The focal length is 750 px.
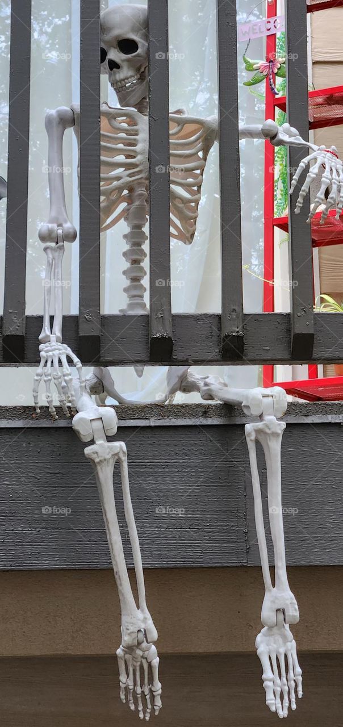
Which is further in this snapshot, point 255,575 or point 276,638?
point 255,575

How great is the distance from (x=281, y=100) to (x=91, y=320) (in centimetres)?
122

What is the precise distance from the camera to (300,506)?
5.06ft

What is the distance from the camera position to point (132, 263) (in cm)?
207

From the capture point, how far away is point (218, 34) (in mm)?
1498

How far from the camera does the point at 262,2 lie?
315cm

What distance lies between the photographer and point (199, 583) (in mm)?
1600

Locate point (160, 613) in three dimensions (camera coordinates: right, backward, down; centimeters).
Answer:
(-2, -159, 53)

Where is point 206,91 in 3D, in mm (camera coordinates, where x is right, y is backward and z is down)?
(149, -3209, -1161)

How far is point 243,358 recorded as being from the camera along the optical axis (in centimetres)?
145

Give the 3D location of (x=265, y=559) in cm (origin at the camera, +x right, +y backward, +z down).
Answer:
(17, -138, 36)

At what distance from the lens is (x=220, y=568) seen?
1602mm

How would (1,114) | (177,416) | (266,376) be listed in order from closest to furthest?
(177,416), (266,376), (1,114)

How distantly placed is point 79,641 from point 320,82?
2511mm

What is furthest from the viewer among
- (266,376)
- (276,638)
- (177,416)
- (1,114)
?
(1,114)

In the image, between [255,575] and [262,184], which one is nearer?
[255,575]

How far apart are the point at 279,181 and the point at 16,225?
5.73ft

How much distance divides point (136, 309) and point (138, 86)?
610 millimetres

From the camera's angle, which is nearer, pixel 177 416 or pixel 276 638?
pixel 276 638

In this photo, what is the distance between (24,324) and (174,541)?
53 cm

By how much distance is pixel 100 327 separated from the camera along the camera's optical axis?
1444 mm

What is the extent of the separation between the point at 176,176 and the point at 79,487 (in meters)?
0.94

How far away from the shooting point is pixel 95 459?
54.2 inches
